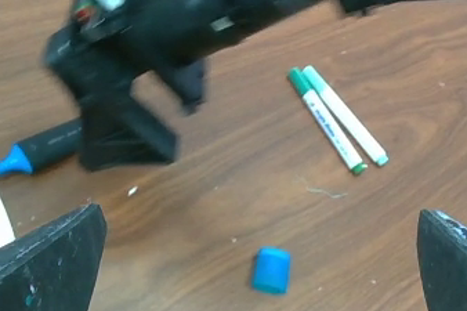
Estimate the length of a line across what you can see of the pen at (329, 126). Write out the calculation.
True size ≈ 12.3 cm
Edges: (290, 70), (361, 172)
Size in the image = sqrt((361 - 290)^2 + (172 - 70)^2) = 124 px
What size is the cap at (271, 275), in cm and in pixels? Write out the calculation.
True size ≈ 3.3 cm
Edges: (268, 292), (276, 248)
Size in the image = sqrt((276 - 268)^2 + (292 - 248)^2) = 45 px
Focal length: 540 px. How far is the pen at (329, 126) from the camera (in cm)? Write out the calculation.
Distance = focal length * true size / size in the image = 540 * 12.3 / 124 = 53.6 cm
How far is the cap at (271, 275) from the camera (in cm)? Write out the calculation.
Distance = focal length * true size / size in the image = 540 * 3.3 / 45 = 39.6 cm
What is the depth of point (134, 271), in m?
0.39
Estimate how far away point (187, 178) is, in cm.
44.1
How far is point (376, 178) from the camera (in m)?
0.50
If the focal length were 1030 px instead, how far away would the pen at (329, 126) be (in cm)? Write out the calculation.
Distance = focal length * true size / size in the image = 1030 * 12.3 / 124 = 102.2 cm
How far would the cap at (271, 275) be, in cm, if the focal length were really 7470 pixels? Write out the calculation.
Distance = focal length * true size / size in the image = 7470 * 3.3 / 45 = 547.8 cm
